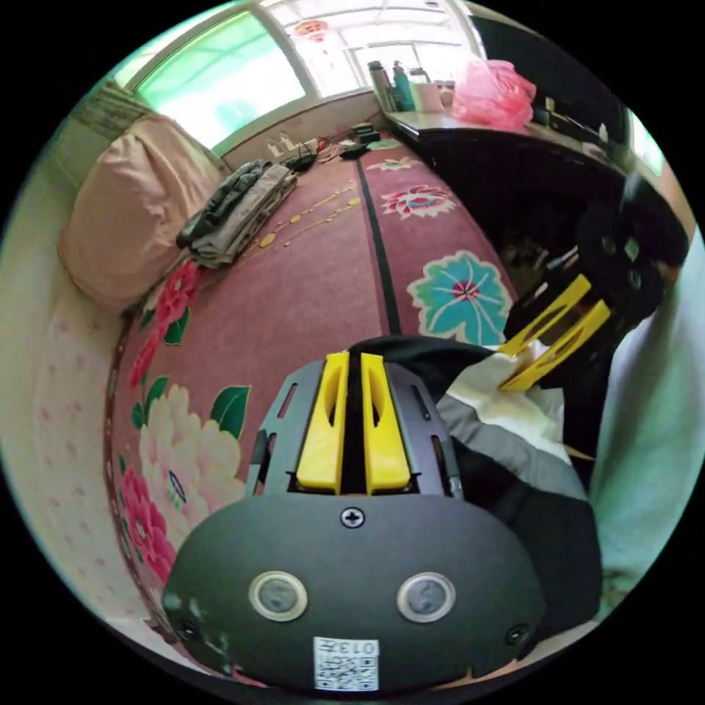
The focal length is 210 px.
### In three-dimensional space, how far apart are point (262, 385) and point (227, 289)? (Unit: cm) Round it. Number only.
32

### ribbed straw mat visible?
No

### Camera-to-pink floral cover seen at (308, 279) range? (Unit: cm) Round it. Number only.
36

